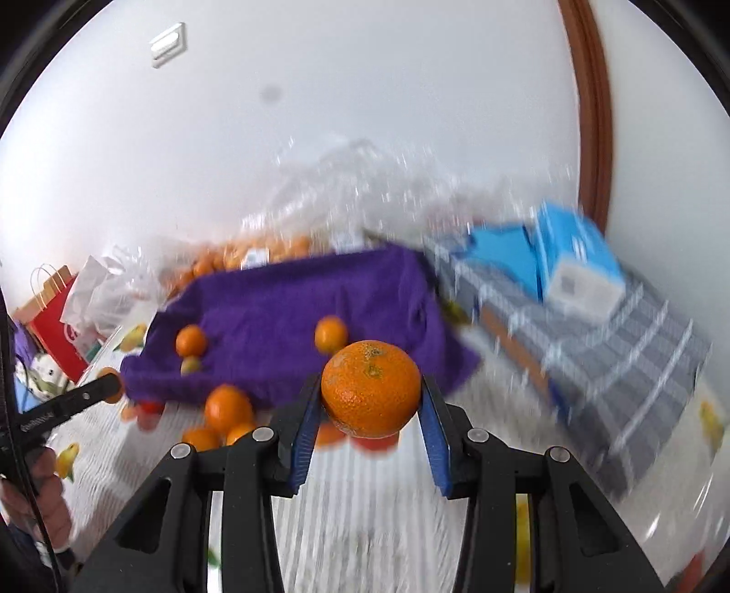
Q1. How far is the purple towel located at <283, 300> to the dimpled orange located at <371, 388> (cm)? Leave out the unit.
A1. 28.3

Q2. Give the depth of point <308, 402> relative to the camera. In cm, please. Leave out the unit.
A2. 9.8

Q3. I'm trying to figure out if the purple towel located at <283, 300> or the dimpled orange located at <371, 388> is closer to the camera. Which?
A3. dimpled orange

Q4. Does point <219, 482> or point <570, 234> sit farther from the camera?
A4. point <570, 234>

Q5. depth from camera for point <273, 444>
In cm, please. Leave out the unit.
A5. 7.3

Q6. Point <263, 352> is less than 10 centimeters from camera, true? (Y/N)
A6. N

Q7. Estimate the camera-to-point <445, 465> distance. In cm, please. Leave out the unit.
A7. 6.9

